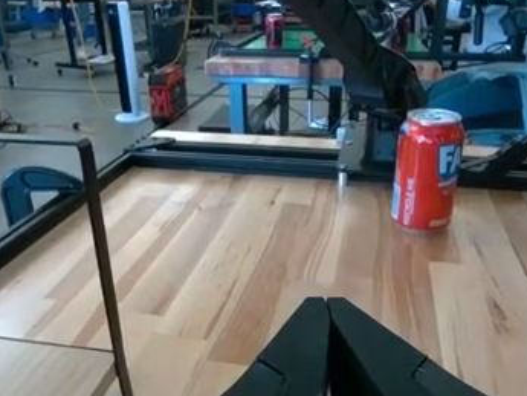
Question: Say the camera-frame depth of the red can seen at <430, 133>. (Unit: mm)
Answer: Depth: 489 mm.

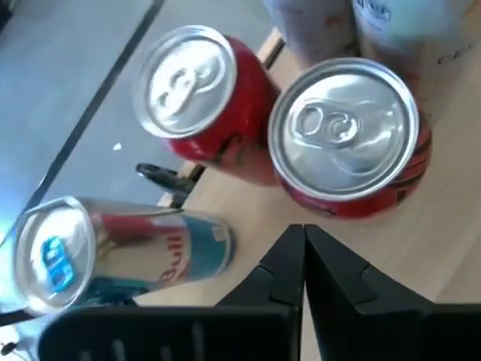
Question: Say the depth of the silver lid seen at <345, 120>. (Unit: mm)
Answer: Depth: 114 mm.

